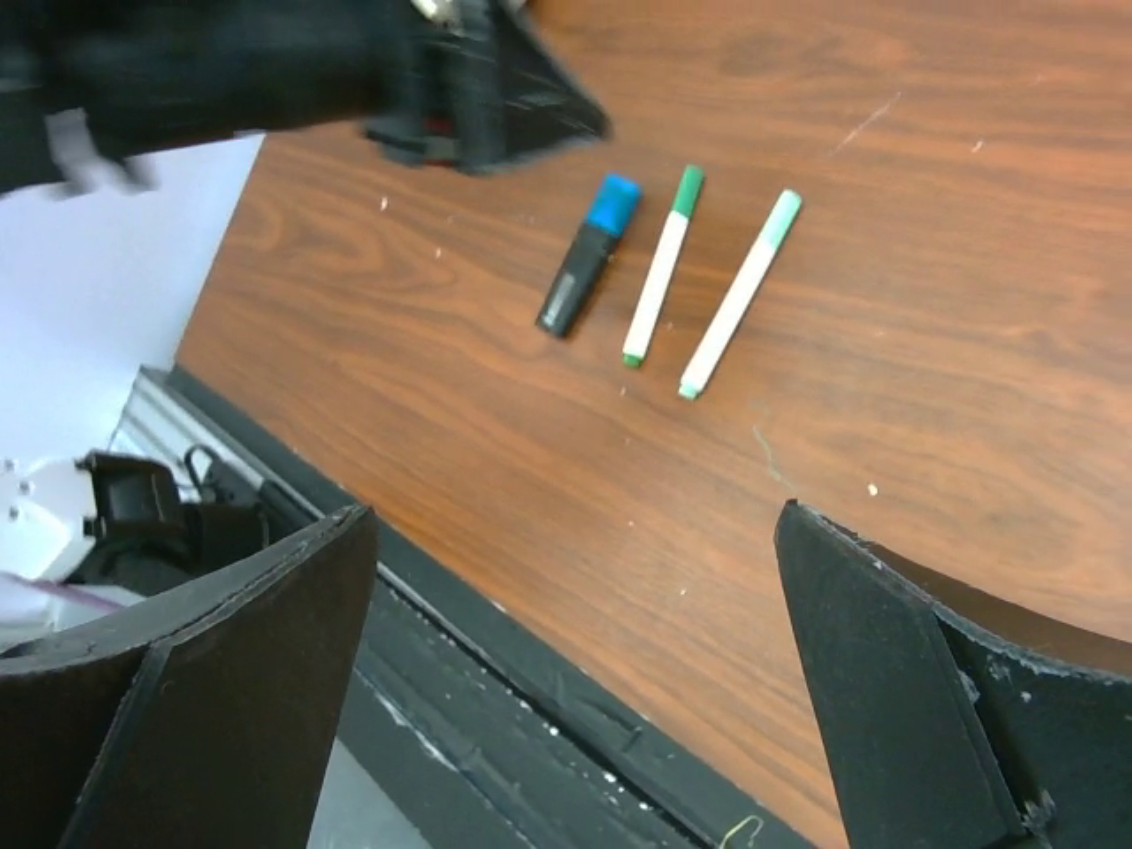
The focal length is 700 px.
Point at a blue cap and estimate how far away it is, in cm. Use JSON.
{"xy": [614, 204], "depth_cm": 42.4}
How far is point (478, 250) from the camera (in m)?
0.501
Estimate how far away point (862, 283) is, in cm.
35.2
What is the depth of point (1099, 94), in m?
0.311
